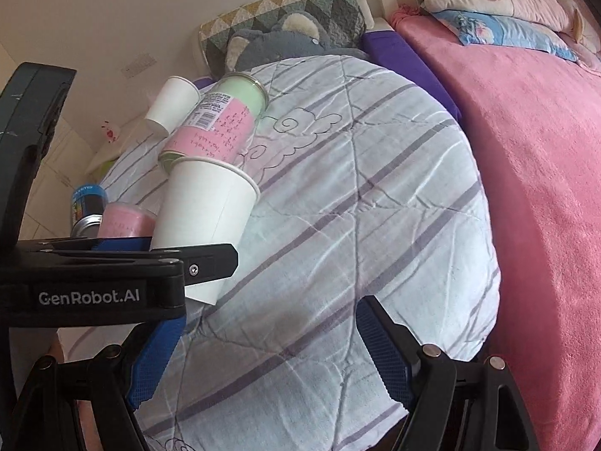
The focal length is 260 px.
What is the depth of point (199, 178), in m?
0.160
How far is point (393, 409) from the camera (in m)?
0.104
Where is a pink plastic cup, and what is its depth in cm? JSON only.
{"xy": [123, 218], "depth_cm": 20.7}
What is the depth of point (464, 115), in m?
0.393
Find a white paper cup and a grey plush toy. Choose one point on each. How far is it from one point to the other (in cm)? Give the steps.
White paper cup: pixel (210, 198), depth ~ 15.9 cm
Grey plush toy: pixel (296, 36), depth ~ 70.0 cm
Difference in the image plane ~ 65.5 cm
Depth difference = 70.0 - 15.9 = 54.1 cm
Distance = sqrt(difference in the image plane**2 + depth difference**2) = sqrt(65.5**2 + 54.1**2) = 85.0 cm
